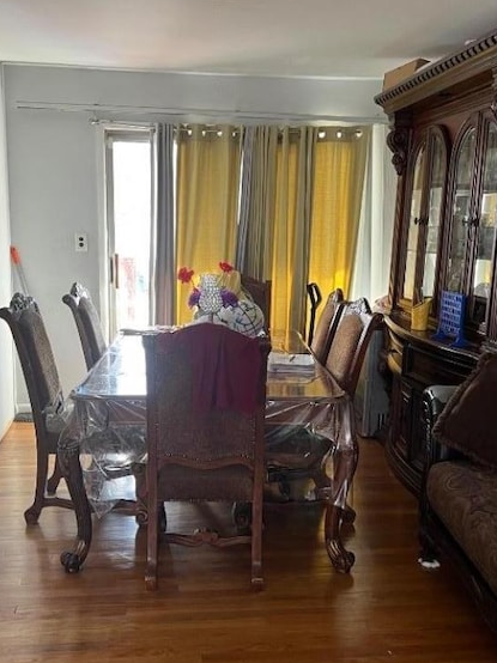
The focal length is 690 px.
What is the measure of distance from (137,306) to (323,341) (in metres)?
1.91

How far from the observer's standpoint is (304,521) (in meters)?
3.38

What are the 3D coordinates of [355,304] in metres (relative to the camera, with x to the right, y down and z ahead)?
(0.51, -0.13, 3.37)

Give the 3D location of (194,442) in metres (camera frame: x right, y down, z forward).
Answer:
(-0.21, 0.42, 2.61)

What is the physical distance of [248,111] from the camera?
493cm

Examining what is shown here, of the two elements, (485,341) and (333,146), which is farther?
(333,146)

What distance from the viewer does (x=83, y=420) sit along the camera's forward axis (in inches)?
107

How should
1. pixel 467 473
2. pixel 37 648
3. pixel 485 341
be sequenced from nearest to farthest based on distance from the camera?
pixel 37 648 → pixel 467 473 → pixel 485 341

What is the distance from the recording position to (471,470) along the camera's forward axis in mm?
2719

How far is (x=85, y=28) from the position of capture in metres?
3.62

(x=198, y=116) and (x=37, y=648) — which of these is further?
(x=198, y=116)

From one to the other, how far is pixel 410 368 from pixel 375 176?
1879mm

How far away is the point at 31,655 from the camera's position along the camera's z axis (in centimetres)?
225

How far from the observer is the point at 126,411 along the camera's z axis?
270 cm

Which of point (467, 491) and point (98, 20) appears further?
point (98, 20)

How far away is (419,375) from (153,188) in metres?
2.31

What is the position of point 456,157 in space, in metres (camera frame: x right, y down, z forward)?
(1.09, -0.91, 3.73)

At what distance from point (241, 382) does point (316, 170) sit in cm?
284

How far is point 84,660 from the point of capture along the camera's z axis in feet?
7.34

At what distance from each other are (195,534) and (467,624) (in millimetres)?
1079

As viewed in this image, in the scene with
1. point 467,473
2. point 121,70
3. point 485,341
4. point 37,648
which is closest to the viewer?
point 37,648

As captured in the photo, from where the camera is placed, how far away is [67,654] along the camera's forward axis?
2.27 m

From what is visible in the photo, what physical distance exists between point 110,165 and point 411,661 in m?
3.82
